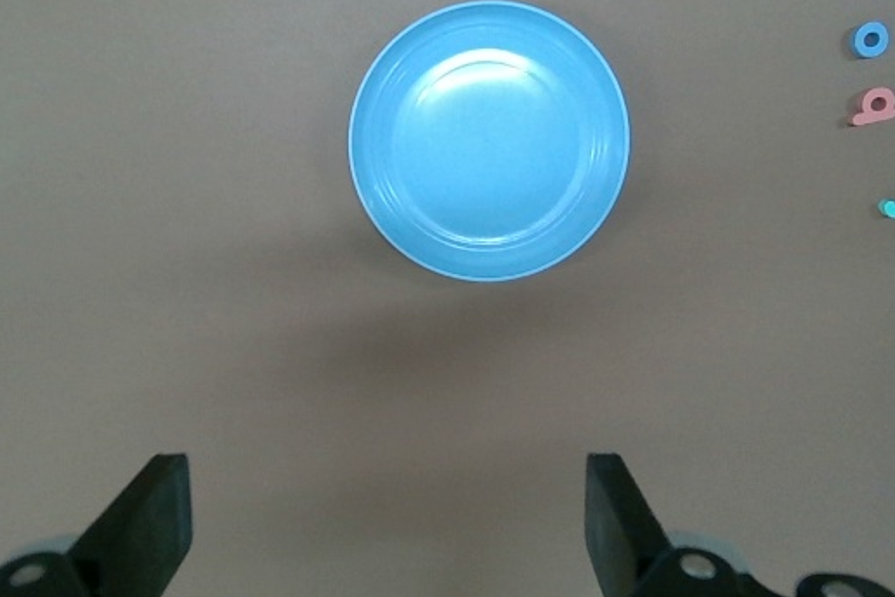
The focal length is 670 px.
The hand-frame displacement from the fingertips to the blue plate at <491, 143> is 5 centimeters right, 8 centimeters up and 33 centimeters forward.
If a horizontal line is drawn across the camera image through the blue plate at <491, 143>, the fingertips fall below it.
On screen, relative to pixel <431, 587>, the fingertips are higher.
